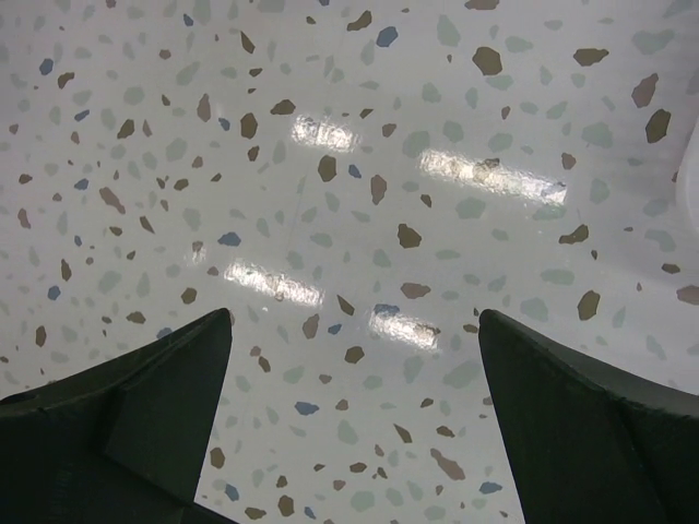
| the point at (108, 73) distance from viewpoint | 35.0 centimeters |
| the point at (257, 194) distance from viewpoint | 33.1 centimeters |
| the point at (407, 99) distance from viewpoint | 29.7 centimeters |
